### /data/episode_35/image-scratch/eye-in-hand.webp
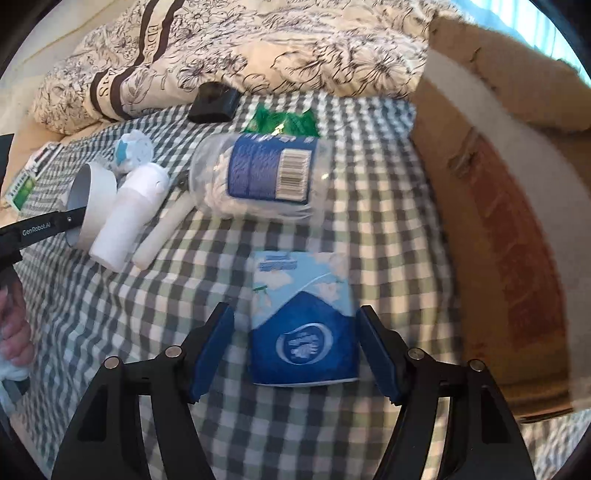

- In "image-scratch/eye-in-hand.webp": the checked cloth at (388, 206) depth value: 16.7cm.
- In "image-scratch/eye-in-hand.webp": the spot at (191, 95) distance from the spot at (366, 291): 35.5cm.
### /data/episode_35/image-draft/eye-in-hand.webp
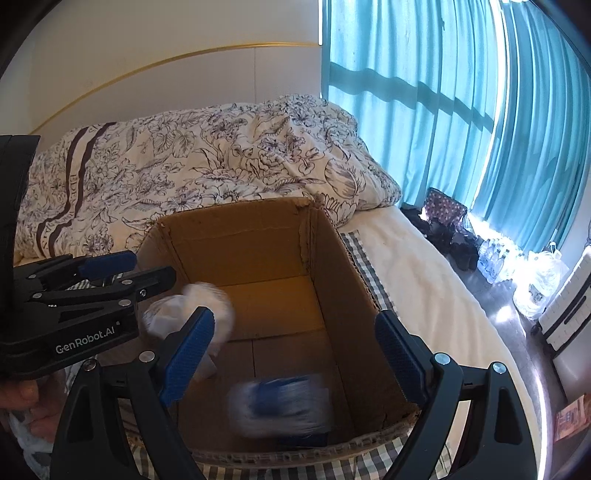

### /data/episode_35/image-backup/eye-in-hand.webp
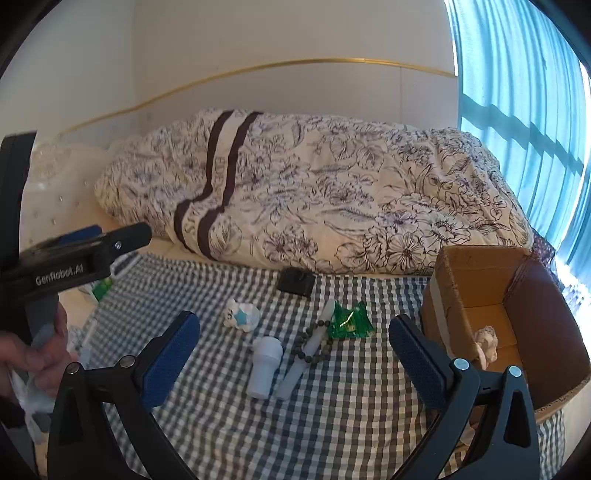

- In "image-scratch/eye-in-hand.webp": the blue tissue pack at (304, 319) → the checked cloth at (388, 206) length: 11.2cm.
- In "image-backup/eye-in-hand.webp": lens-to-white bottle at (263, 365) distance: 30.4cm.
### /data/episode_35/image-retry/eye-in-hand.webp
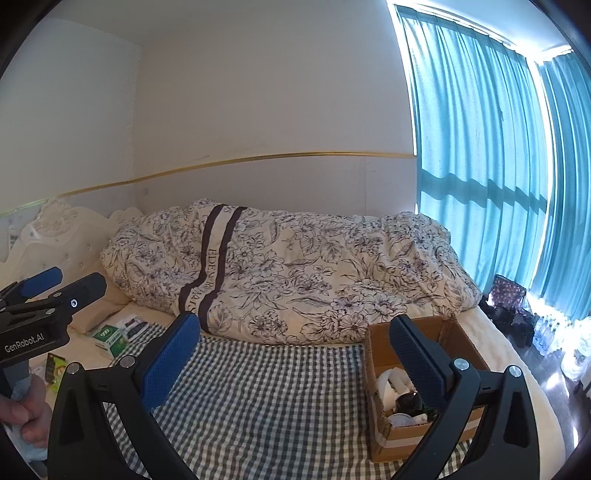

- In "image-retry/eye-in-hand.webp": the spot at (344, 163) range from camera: 124.6cm.
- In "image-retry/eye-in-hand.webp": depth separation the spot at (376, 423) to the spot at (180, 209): 79.7cm.
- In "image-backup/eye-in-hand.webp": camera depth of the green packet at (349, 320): 36.2cm.
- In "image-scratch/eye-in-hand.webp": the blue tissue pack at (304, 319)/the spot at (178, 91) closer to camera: The blue tissue pack at (304, 319).
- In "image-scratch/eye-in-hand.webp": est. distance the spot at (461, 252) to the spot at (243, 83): 32.7cm.
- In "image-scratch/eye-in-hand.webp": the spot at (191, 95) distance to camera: 26.6cm.
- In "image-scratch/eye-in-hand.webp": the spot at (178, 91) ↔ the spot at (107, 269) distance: 28.5cm.
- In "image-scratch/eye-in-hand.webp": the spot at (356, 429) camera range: 9.3cm.
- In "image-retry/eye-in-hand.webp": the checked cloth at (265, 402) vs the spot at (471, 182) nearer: The checked cloth at (265, 402).
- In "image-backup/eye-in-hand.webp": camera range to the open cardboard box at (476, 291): 31.5cm.
